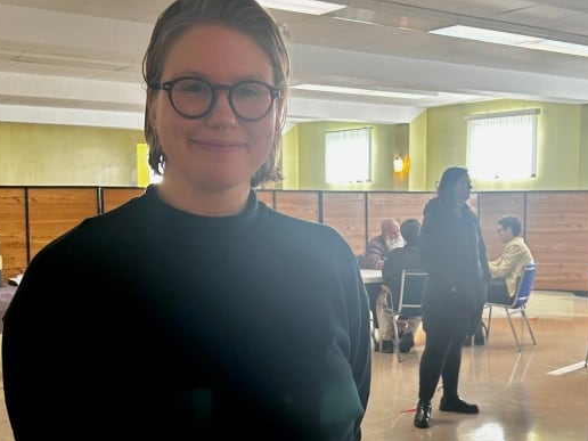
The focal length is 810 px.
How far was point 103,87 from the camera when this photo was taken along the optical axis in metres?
11.8

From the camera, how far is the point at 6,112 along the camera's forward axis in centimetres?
1386

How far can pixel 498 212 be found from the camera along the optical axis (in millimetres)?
11292

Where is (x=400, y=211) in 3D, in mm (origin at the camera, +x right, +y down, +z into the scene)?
(1347, -115, 10129)

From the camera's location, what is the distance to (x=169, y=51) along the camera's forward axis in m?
0.97

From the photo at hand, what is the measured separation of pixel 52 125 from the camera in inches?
605

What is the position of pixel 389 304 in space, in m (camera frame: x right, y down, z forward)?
(0.82, 0.72, 6.86)

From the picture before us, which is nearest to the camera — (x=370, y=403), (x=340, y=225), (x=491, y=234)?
(x=370, y=403)

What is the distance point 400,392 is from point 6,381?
15.7 ft

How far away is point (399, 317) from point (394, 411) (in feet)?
5.74

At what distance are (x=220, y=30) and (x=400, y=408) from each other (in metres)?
4.43

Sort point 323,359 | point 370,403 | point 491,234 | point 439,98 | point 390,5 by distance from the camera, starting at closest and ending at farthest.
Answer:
point 323,359
point 370,403
point 390,5
point 491,234
point 439,98

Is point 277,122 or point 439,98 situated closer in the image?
point 277,122

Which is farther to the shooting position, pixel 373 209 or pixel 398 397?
pixel 373 209

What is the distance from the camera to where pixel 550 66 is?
402 inches

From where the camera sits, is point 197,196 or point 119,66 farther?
point 119,66

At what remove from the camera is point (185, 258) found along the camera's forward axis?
94 cm

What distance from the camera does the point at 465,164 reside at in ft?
47.0

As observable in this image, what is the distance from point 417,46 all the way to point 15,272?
15.8 feet

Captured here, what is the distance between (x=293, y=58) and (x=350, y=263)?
829cm

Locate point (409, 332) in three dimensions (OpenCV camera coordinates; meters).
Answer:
(1.02, 0.99, 7.03)

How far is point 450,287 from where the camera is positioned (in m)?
4.51

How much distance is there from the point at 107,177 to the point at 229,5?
15.4 m
